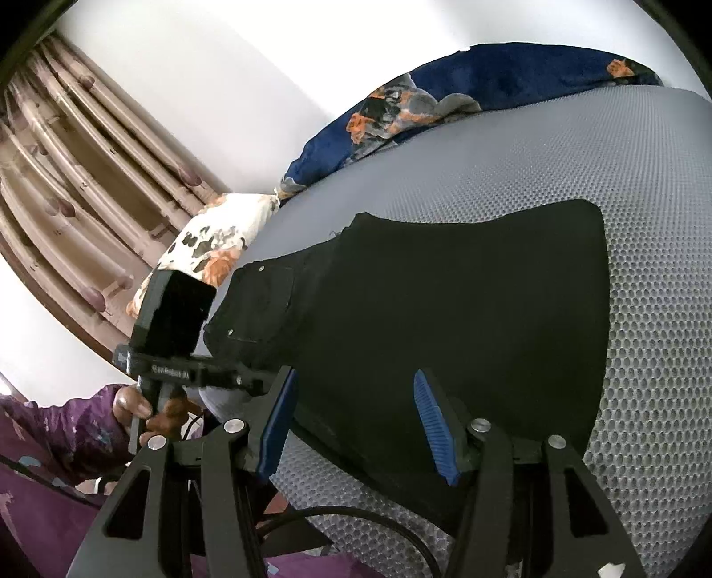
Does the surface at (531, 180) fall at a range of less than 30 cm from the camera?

Yes.

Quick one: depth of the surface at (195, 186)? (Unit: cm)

100.5 cm.

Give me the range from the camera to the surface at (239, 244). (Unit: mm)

789 mm, roughly.

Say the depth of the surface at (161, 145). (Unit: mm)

I'd say 847 mm.

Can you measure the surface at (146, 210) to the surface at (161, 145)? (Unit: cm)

Somewhere around 31.2 cm.

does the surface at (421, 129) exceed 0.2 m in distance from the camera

Yes.

